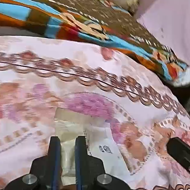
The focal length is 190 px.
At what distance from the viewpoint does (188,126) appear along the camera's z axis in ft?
0.953

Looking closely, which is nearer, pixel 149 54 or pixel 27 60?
pixel 27 60

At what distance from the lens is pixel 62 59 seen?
23.6cm

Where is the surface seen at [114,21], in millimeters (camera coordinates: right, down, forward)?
(152, -525, 1267)

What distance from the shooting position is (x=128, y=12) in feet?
6.250

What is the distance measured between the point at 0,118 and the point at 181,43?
1.617 meters

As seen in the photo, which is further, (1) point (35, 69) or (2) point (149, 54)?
(2) point (149, 54)

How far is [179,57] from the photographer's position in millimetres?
1442

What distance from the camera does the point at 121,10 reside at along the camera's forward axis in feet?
5.961

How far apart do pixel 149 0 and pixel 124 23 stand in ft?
2.815

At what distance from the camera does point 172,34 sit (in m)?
1.528

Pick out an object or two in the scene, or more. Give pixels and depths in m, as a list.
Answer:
- flat white plastic wrapper (104, 146): 0.149 m

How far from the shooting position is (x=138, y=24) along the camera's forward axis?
62.81 inches

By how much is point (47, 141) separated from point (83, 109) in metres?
0.062

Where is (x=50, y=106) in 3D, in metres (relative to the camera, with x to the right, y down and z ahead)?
(-0.042, 0.011, 0.177)

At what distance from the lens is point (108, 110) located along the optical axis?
212 mm

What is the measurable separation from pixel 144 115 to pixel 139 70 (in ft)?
0.337

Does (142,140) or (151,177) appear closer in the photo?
(151,177)
